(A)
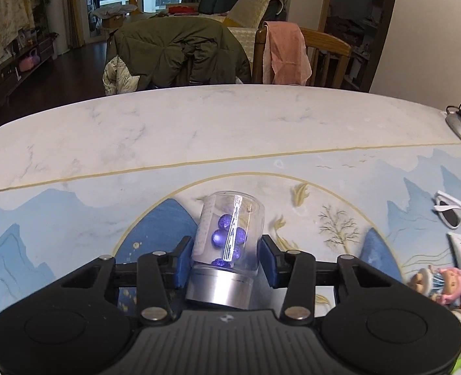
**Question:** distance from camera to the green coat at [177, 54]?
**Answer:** 89.6 centimetres.

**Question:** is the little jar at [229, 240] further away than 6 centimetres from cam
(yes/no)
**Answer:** Yes.

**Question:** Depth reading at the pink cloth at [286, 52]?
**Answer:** 86.5 centimetres.

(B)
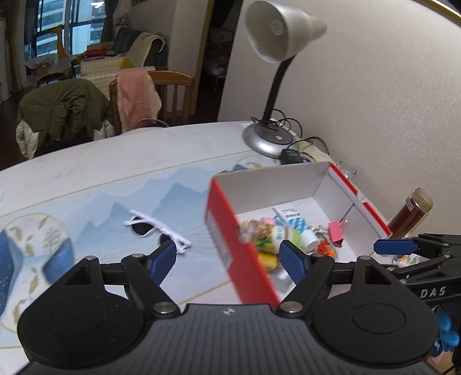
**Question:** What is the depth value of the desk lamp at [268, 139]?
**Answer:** 61.9 centimetres.

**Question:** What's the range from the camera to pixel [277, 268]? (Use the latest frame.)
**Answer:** 33.2 centimetres.

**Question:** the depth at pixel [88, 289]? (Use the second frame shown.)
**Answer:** 6.0 centimetres.

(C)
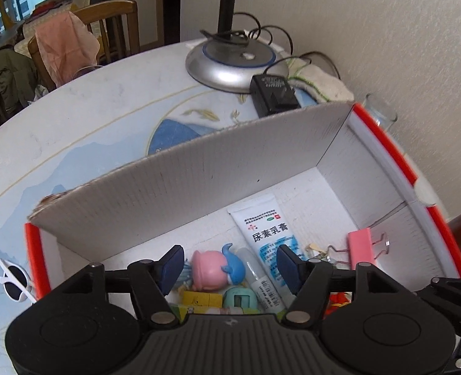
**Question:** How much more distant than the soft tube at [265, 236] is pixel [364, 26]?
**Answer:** 11.1 centimetres.

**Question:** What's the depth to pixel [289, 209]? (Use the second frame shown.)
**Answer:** 45.8 centimetres.

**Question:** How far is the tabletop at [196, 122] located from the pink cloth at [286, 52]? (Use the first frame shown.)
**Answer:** 77.6 centimetres.

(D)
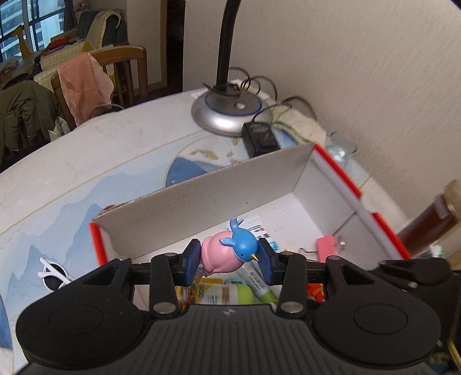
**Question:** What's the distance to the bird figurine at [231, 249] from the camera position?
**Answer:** 13.1 centimetres.

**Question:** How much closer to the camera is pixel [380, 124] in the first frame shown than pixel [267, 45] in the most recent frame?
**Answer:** 18.9 centimetres.

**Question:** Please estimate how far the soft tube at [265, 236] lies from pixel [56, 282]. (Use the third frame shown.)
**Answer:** 17.4 centimetres.

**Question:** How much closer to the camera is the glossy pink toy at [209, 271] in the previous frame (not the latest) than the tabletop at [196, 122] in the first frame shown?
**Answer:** 12.8 centimetres.

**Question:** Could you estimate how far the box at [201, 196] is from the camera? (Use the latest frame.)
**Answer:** 23.6 centimetres.

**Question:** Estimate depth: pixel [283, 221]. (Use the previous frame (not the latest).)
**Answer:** 22.0 centimetres.

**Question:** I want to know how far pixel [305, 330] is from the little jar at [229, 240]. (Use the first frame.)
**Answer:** 8.2 centimetres.

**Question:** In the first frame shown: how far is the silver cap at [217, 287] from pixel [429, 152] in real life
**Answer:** 43.8 centimetres.

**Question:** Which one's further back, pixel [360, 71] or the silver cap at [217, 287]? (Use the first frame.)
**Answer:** Pixel [360, 71].

